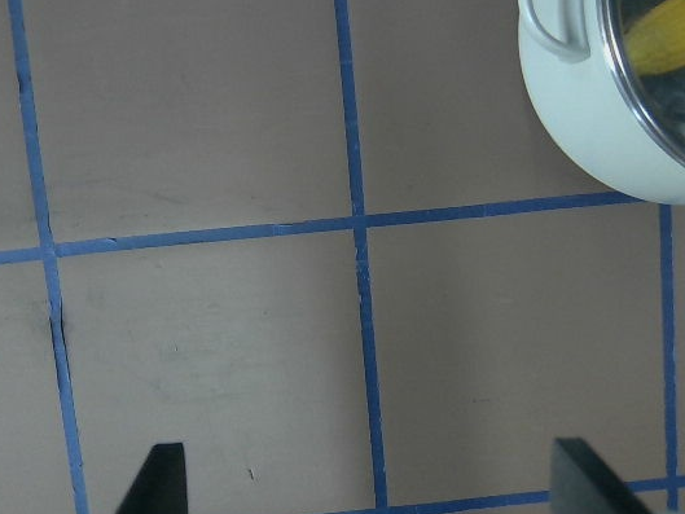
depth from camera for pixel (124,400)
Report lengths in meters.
Its depth is about 0.467 meters.
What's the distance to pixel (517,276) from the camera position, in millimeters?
I'd estimate 474 millimeters.
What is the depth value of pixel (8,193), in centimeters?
Roughly 44.0 centimeters from the viewpoint.
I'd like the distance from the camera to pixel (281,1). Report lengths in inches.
17.1 inches.
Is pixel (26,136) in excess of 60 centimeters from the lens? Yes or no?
no
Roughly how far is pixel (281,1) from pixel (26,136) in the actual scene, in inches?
Looks like 8.5 inches.
